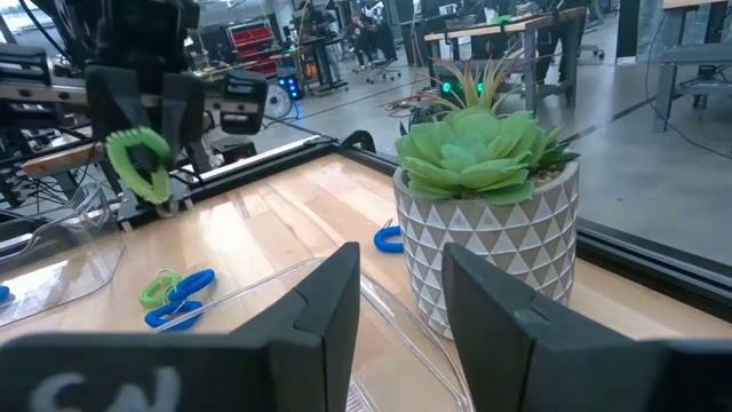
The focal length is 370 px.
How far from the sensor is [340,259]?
0.303 feet

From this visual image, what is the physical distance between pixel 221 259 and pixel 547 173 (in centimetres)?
40.9

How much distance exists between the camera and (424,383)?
0.851ft

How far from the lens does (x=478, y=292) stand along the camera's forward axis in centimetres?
7.9

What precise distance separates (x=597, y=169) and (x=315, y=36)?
3.302m

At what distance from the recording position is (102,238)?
0.543 metres

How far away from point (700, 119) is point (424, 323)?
3369mm

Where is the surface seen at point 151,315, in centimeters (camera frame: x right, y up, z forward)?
(-22.4, -11.3, 38.9)

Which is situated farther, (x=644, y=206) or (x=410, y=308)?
(x=644, y=206)

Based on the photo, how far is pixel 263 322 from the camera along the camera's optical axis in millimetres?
63

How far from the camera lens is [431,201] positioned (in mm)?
236

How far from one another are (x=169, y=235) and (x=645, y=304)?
2.027 feet

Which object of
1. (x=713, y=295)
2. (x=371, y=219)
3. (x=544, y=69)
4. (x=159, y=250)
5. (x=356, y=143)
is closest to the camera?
(x=713, y=295)

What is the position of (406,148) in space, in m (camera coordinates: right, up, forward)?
(0.028, 0.040, 0.252)

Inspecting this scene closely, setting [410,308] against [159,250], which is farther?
[159,250]

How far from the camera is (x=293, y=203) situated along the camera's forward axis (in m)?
0.613

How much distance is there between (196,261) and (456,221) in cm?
39.3

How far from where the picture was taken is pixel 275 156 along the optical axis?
0.823m

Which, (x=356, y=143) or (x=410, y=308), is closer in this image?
(x=410, y=308)

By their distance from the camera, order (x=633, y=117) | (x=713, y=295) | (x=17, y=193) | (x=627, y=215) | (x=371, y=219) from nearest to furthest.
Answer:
(x=713, y=295)
(x=371, y=219)
(x=17, y=193)
(x=627, y=215)
(x=633, y=117)

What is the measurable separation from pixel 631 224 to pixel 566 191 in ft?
6.197

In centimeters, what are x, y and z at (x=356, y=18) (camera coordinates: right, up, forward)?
(-9.9, 216.6, 427.3)

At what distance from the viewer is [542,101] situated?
3811mm
